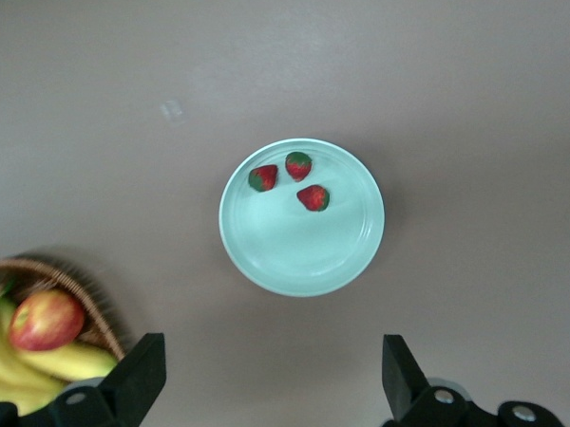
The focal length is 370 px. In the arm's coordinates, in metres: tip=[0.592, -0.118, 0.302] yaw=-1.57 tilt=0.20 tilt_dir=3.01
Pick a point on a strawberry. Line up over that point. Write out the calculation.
Strawberry: pixel (313, 196)
Where the gripper would land: (295, 185)
Offset right in the picture: about 0.021 m
Offset up in the picture: about -0.007 m
Picture right, in the arm's axes = (cos(yaw), sin(yaw)) = (cos(-1.57), sin(-1.57)) = (0.001, -1.000)
Picture up, in the arm's axes = (-sin(yaw), cos(yaw)) = (1.000, 0.001)
Move = offset right * picture right + offset up * picture up = 0.021 * (0.001, -1.000) + (-0.007) * (1.000, 0.001) = (-0.007, -0.021) m
Target = tip + move = (0.592, -0.118) + (-0.007, -0.021) = (0.585, -0.139) m
Length of the move = sqrt((-0.007)^2 + (-0.021)^2) = 0.022 m
Lined up already (within 0.02 m)? 0.022 >= 0.02, so no
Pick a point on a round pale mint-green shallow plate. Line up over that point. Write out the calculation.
Round pale mint-green shallow plate: pixel (298, 251)
Where the gripper would land: (295, 185)
Offset right in the picture: about 0.002 m
Offset up in the picture: about -0.086 m
Picture right, in the arm's axes = (cos(yaw), sin(yaw)) = (cos(-1.57), sin(-1.57)) = (0.001, -1.000)
Picture up, in the arm's axes = (-sin(yaw), cos(yaw)) = (1.000, 0.001)
Move = offset right * picture right + offset up * picture up = 0.002 * (0.001, -1.000) + (-0.086) * (1.000, 0.001) = (-0.086, -0.002) m
Target = tip + move = (0.592, -0.118) + (-0.086, -0.002) = (0.506, -0.120) m
Length of the move = sqrt((-0.086)^2 + (-0.002)^2) = 0.086 m
Lined up already (within 0.02 m)? 0.086 >= 0.02, so no
